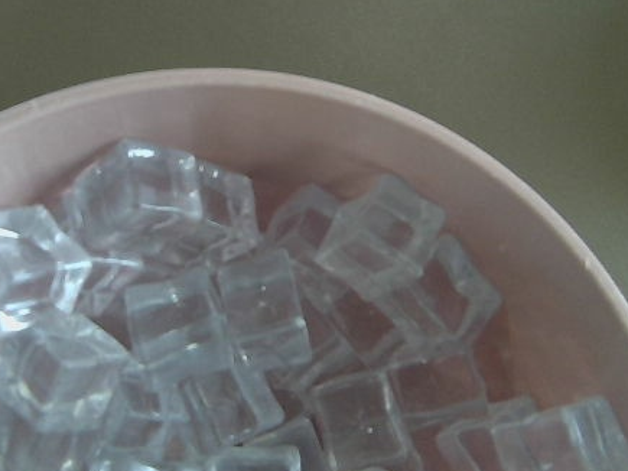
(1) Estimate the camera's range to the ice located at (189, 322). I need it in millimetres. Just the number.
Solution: 177
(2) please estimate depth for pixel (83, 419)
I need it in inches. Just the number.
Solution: 6.7
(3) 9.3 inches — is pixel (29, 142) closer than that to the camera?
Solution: yes
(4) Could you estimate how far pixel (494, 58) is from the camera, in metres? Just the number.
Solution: 0.258
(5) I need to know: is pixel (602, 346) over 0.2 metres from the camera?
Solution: no
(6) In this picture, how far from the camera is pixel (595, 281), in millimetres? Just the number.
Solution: 151
